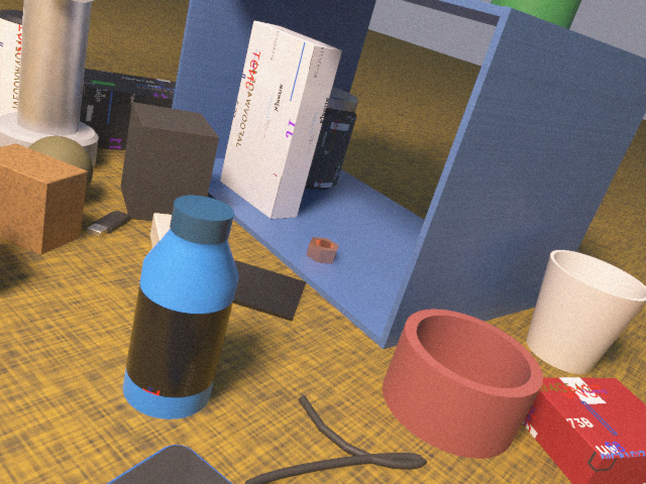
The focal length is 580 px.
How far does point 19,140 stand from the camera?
0.53 meters

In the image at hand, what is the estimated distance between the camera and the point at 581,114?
0.45 metres

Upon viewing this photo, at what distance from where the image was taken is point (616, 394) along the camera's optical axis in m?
0.40

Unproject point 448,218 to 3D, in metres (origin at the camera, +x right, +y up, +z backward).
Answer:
(0.088, 0.017, -0.403)

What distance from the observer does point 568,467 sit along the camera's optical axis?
1.166 feet

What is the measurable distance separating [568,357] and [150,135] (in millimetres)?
392

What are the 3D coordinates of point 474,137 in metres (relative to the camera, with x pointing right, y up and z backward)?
(0.099, 0.068, -0.376)

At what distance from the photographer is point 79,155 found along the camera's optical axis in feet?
1.60

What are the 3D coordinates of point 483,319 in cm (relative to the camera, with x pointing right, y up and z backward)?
(14.5, -6.9, -51.9)

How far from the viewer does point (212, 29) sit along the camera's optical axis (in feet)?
2.08

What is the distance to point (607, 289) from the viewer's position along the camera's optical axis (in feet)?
1.65

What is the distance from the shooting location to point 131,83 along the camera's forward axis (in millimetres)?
688

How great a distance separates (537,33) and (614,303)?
0.693 feet

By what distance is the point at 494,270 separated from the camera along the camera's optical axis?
48.5 cm

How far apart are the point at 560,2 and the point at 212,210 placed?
0.39 metres

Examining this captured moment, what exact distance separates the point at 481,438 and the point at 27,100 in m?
0.48
